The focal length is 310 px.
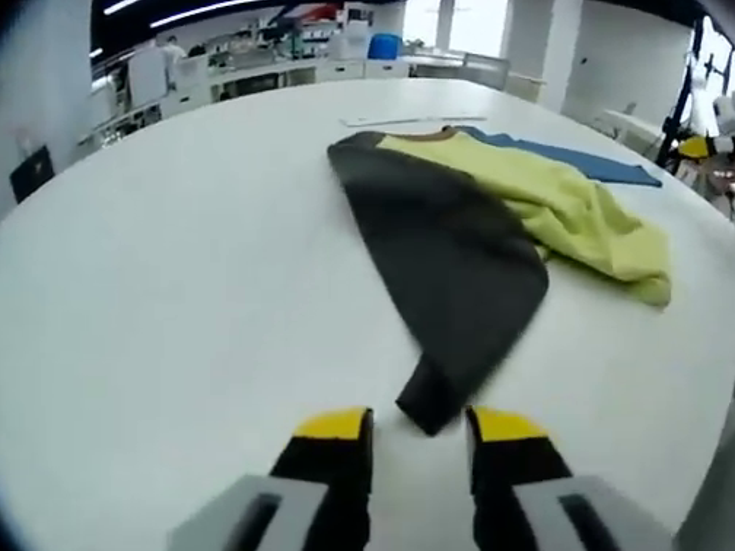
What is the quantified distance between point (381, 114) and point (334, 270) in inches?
16.94

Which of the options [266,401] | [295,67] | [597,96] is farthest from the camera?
[597,96]

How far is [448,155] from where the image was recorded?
341mm

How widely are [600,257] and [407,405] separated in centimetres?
17.9

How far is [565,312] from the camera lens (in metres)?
0.172

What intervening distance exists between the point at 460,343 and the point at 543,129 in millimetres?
620

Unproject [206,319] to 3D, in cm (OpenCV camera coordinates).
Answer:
(-10.5, 2.7, 17.7)

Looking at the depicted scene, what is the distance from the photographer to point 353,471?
7.2 cm

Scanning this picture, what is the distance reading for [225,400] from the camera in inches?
5.44

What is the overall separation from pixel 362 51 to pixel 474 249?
2.602 meters

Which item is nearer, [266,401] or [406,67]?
[266,401]

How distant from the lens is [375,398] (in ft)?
0.458

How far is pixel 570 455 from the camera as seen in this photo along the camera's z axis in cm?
10.5

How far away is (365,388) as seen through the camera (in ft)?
0.473

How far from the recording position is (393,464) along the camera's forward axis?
11.5 cm

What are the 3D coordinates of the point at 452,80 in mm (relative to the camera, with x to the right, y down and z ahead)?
(311, -790, 1025)

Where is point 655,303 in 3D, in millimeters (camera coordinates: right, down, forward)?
(233, 23, 168)

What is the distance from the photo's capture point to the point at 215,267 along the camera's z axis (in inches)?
8.40

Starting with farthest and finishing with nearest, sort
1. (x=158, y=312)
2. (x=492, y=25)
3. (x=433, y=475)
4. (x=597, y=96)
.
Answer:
1. (x=492, y=25)
2. (x=597, y=96)
3. (x=158, y=312)
4. (x=433, y=475)

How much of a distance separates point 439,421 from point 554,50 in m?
4.833

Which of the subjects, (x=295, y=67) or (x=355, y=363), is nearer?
(x=355, y=363)

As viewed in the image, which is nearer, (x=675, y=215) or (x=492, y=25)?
(x=675, y=215)

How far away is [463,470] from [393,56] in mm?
2889
